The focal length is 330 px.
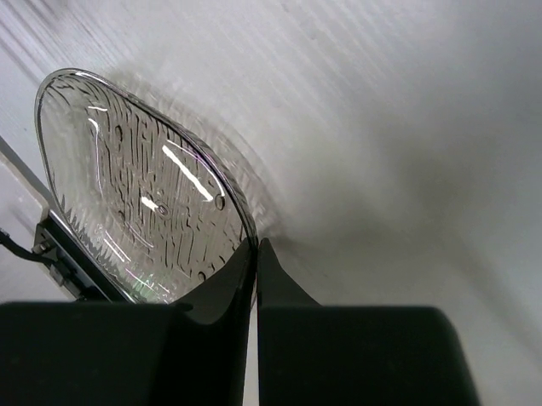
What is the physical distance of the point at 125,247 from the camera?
20.7cm

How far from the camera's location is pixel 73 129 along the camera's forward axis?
0.609ft

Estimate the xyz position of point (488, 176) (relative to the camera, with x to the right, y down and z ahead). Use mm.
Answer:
(62, -7, 94)

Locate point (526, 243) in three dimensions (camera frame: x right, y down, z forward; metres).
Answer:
(0.075, 0.012, 0.097)

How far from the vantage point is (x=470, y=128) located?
9.0 cm

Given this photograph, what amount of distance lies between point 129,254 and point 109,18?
0.431ft

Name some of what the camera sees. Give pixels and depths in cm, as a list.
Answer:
- translucent plate (144,186): 17.2 cm
- counter (407,126): 9.8 cm

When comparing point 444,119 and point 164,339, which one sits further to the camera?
point 444,119

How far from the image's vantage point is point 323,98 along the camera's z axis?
10.7cm

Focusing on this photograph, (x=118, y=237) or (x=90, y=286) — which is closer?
(x=118, y=237)

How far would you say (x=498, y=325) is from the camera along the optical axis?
11.5 cm

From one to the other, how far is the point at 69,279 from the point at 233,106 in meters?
0.284

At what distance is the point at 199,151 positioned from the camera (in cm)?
14.5

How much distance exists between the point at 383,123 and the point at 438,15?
0.100ft

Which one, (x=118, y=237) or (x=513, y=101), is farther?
(x=118, y=237)

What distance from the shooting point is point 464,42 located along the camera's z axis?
82 millimetres

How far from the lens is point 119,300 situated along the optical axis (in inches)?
10.88

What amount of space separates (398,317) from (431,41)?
8.0cm
